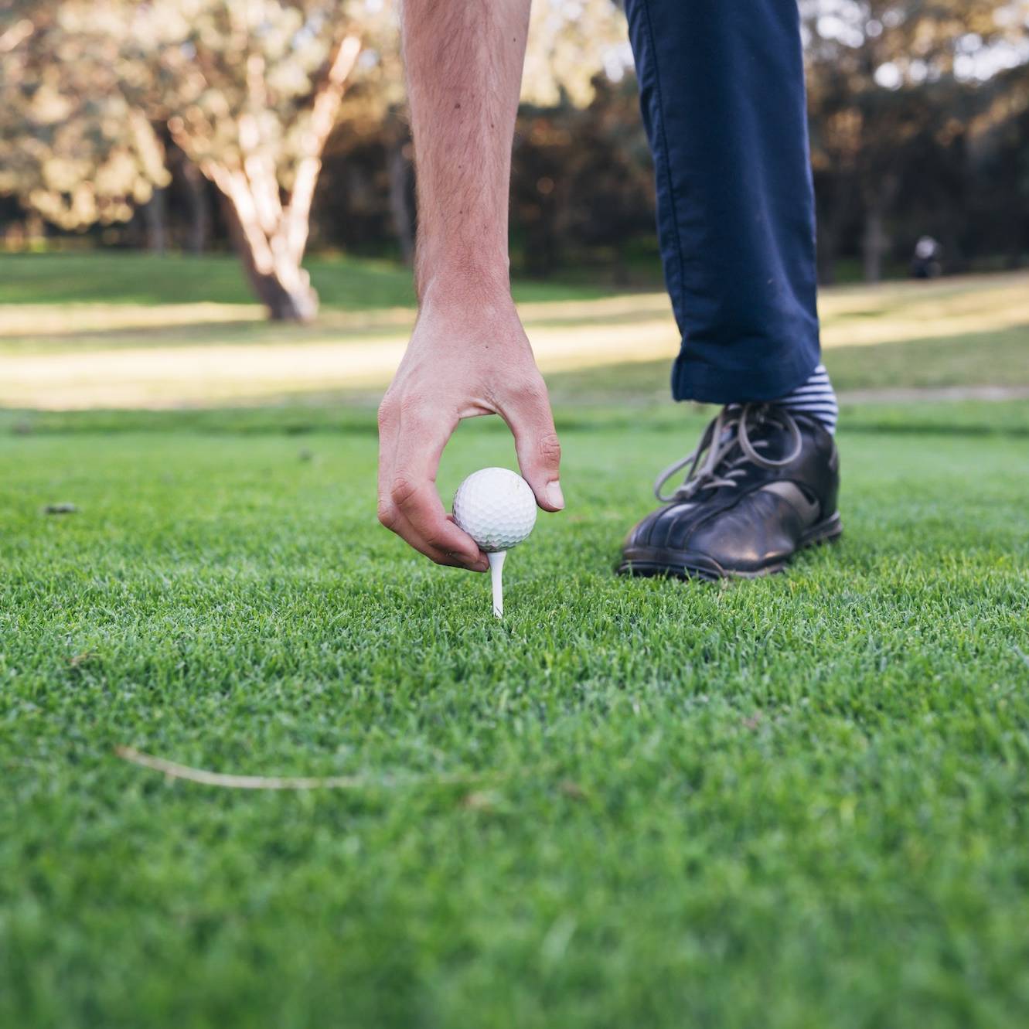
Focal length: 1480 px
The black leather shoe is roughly 0.107 m across.
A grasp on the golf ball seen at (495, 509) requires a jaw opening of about 0.045 m.
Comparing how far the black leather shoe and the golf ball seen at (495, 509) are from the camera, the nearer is the golf ball.
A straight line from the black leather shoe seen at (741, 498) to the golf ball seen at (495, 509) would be 0.236 m long.
